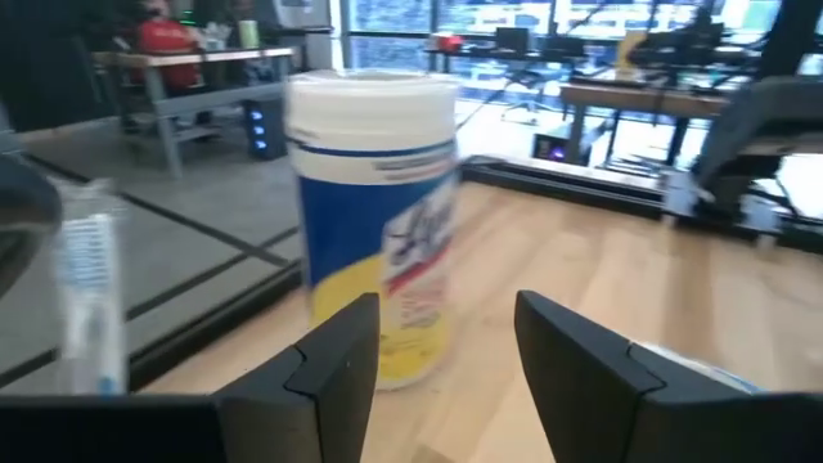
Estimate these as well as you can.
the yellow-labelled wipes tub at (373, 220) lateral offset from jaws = left 1.3 in
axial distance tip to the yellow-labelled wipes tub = 5.2 in
